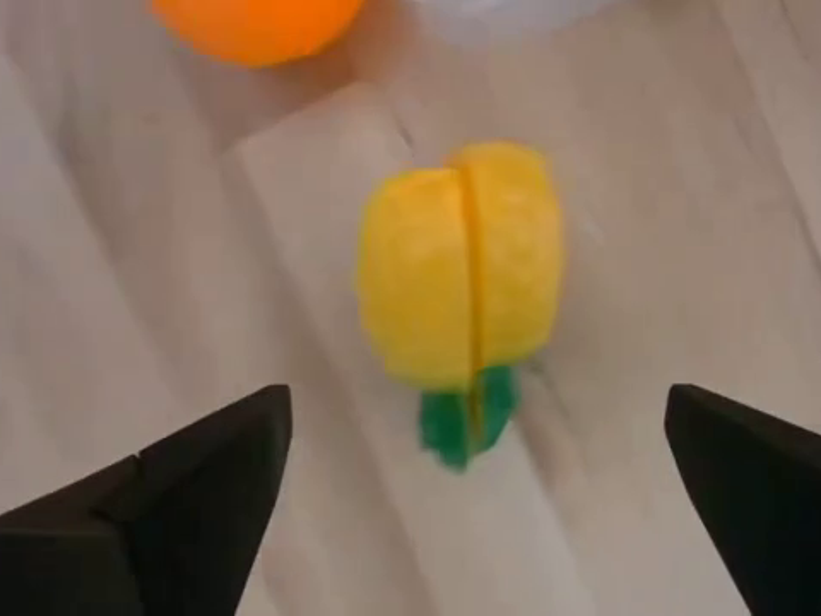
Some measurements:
end effector tip to the orange @ (259, 33) distance: 10 cm
